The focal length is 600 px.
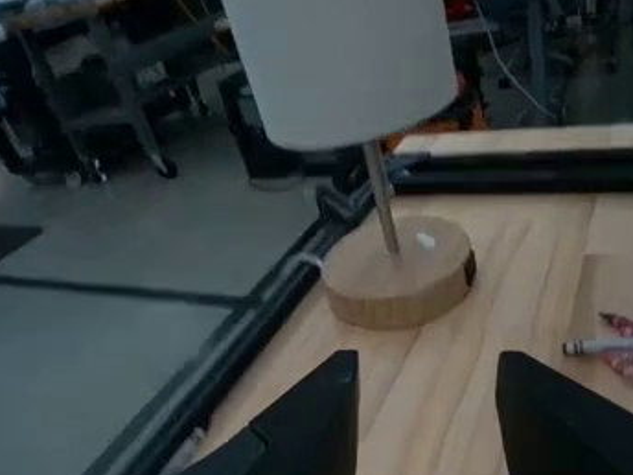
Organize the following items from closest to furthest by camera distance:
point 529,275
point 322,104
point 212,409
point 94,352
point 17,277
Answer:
point 322,104, point 212,409, point 529,275, point 94,352, point 17,277

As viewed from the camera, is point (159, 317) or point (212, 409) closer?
point (212, 409)

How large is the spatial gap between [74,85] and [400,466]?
385.0 centimetres

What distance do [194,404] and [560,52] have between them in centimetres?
340.3

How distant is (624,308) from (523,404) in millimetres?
413

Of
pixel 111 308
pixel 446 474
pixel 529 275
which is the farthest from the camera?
pixel 111 308

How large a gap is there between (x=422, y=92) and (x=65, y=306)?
8.001 feet

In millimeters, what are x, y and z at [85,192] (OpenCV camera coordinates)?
(-1394, -267, 3819)

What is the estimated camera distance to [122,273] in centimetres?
270.6

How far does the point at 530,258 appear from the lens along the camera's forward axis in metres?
0.535

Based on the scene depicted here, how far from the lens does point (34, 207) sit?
3.807 m

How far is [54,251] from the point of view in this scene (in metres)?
3.114

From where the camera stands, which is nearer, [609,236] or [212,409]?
[212,409]

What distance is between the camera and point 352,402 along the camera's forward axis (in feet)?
0.290

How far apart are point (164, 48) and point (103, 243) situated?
4.364 feet

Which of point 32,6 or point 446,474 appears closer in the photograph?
point 446,474

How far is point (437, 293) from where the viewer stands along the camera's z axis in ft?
1.607

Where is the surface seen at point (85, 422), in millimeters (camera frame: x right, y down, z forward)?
(-698, 566, 1855)

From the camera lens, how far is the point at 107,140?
3924 mm

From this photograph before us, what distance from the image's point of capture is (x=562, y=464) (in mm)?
73

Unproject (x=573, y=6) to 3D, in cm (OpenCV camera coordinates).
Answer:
(140.7, -126.5, 320.5)

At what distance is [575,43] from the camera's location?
329.0 centimetres

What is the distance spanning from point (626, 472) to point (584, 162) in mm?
633
